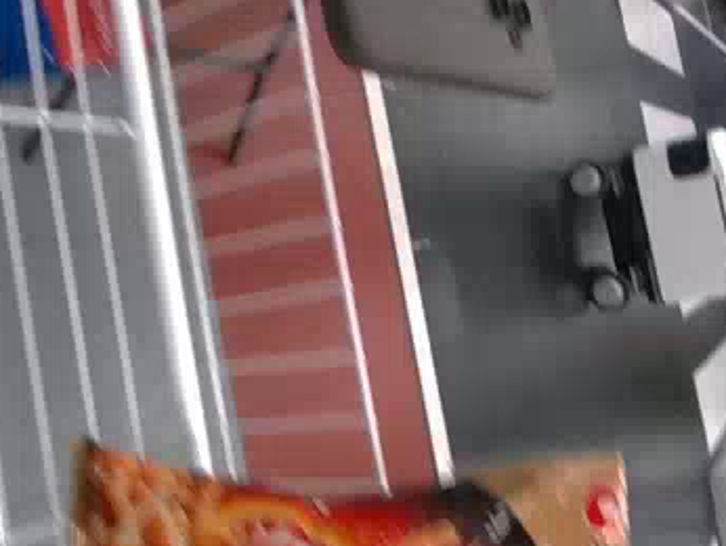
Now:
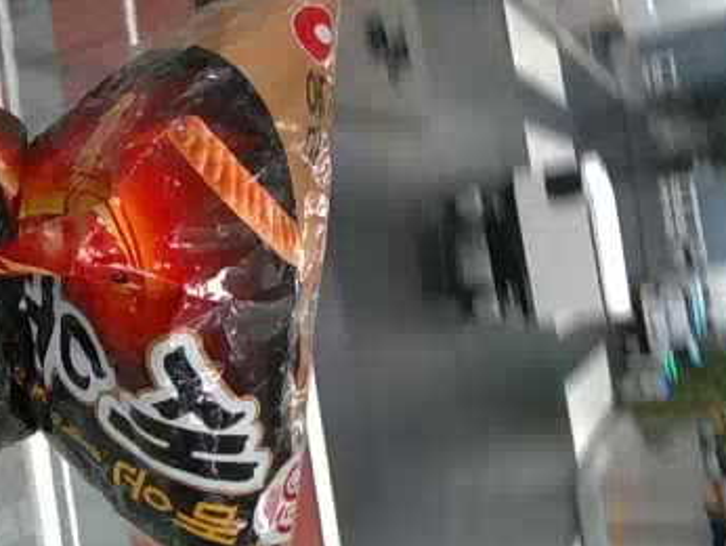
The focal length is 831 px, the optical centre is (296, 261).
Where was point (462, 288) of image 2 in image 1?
[581, 271]
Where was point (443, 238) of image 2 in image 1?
[560, 221]
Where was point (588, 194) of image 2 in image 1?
[716, 168]
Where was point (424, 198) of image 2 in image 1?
[541, 178]
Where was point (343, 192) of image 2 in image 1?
[454, 175]
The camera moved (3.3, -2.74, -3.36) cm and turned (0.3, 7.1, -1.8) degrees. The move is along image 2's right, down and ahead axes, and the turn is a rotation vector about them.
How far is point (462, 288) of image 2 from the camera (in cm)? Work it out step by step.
Match in image 1: (581, 271)
Lens distortion: small
Corrected for the turn = (581, 271) rotated by (-0.3, -7.1, 1.8) degrees = (470, 282)
Shift in x = 470 - 462 = 8 px, too small to triangulate
Estimated depth ≈ 409.2 cm
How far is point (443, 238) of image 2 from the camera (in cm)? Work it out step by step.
Match in image 1: (560, 221)
Lens distortion: small
Corrected for the turn = (560, 221) rotated by (-0.3, -7.1, 1.8) degrees = (451, 233)
Shift in x = 451 - 443 = 8 px, too small to triangulate
Estimated depth ≈ 396.3 cm
